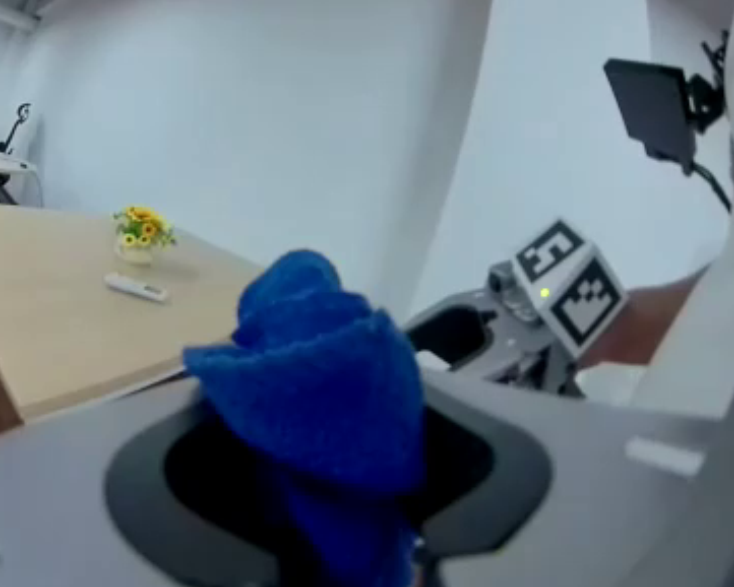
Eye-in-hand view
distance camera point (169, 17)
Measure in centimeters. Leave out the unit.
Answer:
110.1
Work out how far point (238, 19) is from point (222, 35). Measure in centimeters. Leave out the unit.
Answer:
12.3
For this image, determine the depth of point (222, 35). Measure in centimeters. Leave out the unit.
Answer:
106.5
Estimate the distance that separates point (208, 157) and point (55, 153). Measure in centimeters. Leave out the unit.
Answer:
196.7
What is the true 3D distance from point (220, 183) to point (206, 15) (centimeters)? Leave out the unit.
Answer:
103.0
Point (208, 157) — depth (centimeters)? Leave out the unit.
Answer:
121.6
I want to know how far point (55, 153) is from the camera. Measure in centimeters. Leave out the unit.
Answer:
157.8
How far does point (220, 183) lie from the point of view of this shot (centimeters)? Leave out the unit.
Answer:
122.4
